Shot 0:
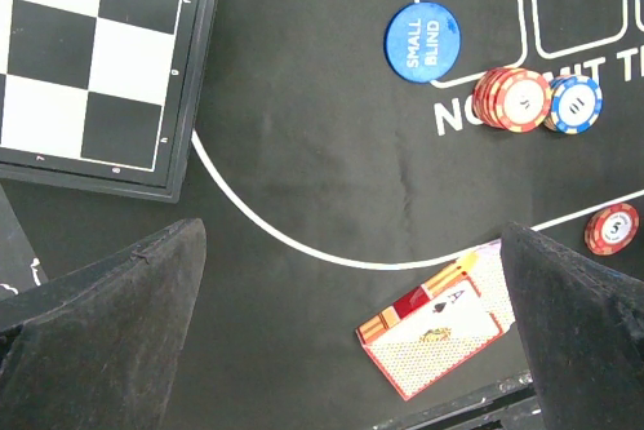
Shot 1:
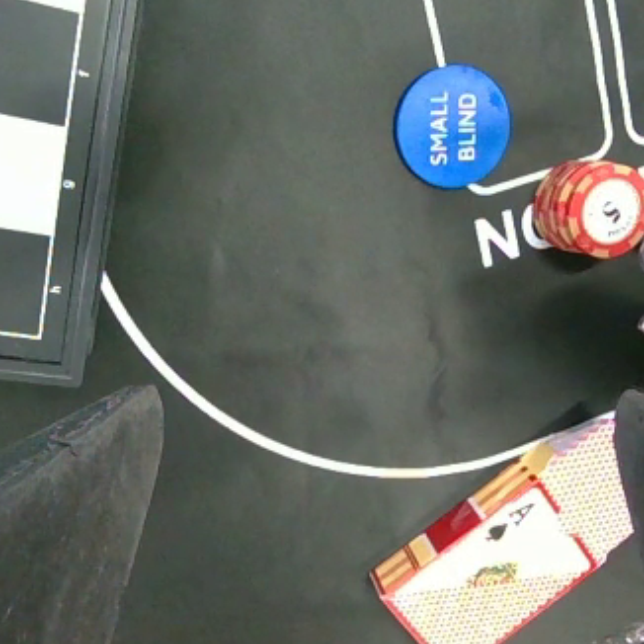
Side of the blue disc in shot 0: right.
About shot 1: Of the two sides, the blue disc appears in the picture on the right.
